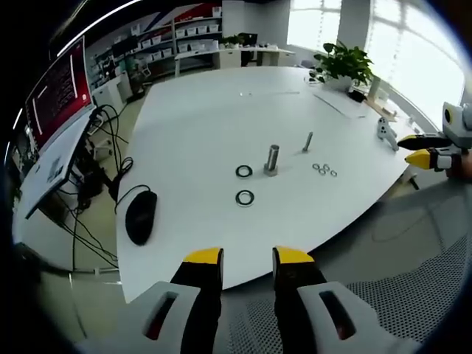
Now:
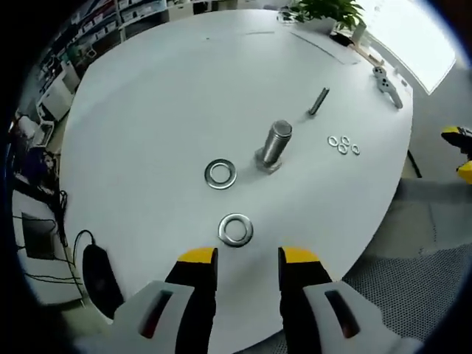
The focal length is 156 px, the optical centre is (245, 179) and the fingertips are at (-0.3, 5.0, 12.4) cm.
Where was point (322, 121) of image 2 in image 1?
[312, 155]
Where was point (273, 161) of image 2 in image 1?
[272, 168]
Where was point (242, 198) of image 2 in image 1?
[252, 185]
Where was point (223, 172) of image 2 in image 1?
[245, 171]
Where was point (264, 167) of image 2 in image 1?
[268, 172]
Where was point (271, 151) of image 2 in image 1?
[271, 162]
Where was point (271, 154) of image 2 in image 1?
[271, 163]
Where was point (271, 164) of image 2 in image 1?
[271, 170]
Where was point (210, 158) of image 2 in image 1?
[240, 164]
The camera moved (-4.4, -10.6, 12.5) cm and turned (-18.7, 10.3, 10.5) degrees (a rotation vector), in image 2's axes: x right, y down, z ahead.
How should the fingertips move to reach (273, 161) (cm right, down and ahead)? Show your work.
Match in image 1: (272, 168)
Lens distortion: small
Without the rotation = (272, 168) rotated by (18.7, -10.3, -10.5) degrees = (237, 112)
Parallax in y = 112 - 161 = -49 px
Pixels from centre = 112 - 179 = -67 px
Depth = (focal length · move down - pixels from centre · move ahead) / parallax = (156 · (-10.6) - (-67) · 12.5) / (-49) = (-1653.6 - (-837.5)) / (-49) = -816.1 / (-49) = 16.7 cm
Right of the camera = (x - centre x) · depth / focal length = (273 - 245) · 16.7 / 156 = 3.0 cm
Down from the camera = (y - centre y) · depth / focal length = (161 - 179) · 16.7 / 156 = -1.9 cm
Offset = (right, down, depth) - fingertips = (3.0, -1.9, 16.7) - (-0.3, 5.0, 12.4) = (3.3, -6.9, 4.3) cm
Would the fingertips close on that exact spot? no
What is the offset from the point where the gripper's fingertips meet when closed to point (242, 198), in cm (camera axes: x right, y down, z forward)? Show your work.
Match in image 1: (252, 185)
Lens distortion: small
Without the rotation = (252, 185) rotated by (18.7, -10.3, -10.5) degrees = (220, 134)
Parallax in y = 134 - 198 = -64 px
Pixels from centre = 134 - 179 = -45 px
Depth = (focal length · move down - pixels from centre · move ahead) / parallax = (156 · (-10.6) - (-45) · 12.5) / (-64) = (-1653.6 - (-562.5)) / (-64) = -1091.1 / (-64) = 17.0 cm
Right of the camera = (x - centre x) · depth / focal length = (242 - 245) · 17.0 / 156 = -0.3 cm
Down from the camera = (y - centre y) · depth / focal length = (198 - 179) · 17.0 / 156 = 2.1 cm
Offset = (right, down, depth) - fingertips = (-0.3, 2.1, 17.0) - (-0.3, 5.0, 12.4) = (0.0, -2.9, 4.6) cm
Would the fingertips close on that exact spot? no
